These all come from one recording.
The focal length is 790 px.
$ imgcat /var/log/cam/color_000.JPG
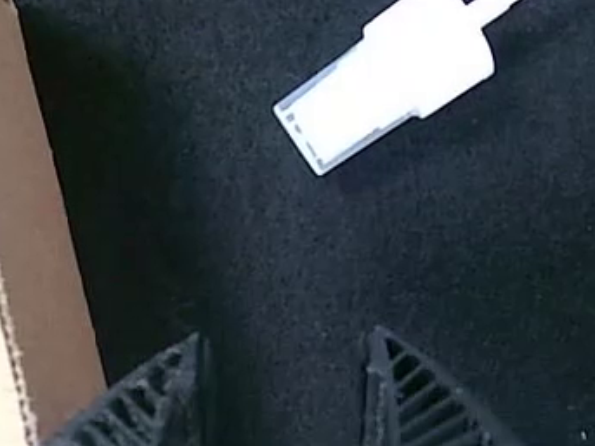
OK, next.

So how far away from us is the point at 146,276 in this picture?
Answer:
178 millimetres
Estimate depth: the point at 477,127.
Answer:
177 millimetres
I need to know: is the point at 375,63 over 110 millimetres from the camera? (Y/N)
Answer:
Y
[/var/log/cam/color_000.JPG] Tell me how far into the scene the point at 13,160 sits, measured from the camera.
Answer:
145 millimetres
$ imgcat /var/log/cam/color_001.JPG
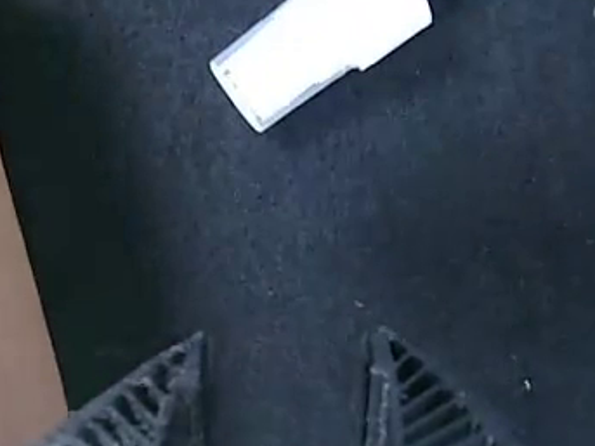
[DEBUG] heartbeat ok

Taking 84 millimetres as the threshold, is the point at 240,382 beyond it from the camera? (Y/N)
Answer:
Y
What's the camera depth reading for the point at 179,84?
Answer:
179 millimetres
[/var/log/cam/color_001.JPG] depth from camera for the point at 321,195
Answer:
175 millimetres
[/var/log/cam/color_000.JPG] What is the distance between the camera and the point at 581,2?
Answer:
180 millimetres
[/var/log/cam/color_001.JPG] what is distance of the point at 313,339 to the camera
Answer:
172 millimetres
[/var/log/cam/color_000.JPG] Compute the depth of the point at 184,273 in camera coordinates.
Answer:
178 millimetres
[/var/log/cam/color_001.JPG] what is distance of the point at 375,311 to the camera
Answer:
171 millimetres
